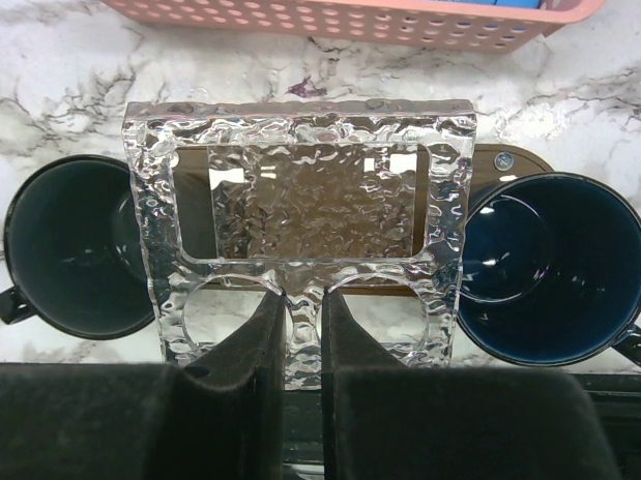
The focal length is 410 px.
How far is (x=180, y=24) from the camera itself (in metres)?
0.280

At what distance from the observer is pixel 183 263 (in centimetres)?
13.0

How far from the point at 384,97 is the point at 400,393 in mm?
275

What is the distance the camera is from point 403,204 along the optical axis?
0.122m

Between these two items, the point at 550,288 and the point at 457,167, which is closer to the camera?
the point at 457,167

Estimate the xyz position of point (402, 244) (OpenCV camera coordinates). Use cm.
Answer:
(2.6, 0.1, 12.6)

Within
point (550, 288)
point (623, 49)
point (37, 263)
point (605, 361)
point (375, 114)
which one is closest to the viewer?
point (375, 114)

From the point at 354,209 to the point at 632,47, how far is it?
10.46 inches

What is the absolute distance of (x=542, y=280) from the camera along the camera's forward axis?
0.810 feet

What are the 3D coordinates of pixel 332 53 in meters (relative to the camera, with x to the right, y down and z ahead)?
(0.009, -0.129, 0.281)

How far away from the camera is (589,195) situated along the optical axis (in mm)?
180

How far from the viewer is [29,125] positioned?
12.17 inches

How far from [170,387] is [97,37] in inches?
13.24

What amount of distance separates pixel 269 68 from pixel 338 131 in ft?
0.645

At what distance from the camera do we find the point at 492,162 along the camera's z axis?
0.835 feet

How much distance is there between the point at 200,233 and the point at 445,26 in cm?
18.2

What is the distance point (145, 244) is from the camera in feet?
0.417

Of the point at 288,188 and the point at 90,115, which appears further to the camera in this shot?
the point at 90,115

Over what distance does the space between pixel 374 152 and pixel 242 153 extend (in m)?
0.038

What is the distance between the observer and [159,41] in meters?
0.291

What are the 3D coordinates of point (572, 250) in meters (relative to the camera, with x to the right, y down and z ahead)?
(0.142, 0.006, 0.224)

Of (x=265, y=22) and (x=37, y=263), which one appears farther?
(x=265, y=22)

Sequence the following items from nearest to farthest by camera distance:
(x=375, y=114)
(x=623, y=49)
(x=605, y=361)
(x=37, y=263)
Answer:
(x=375, y=114) → (x=37, y=263) → (x=623, y=49) → (x=605, y=361)
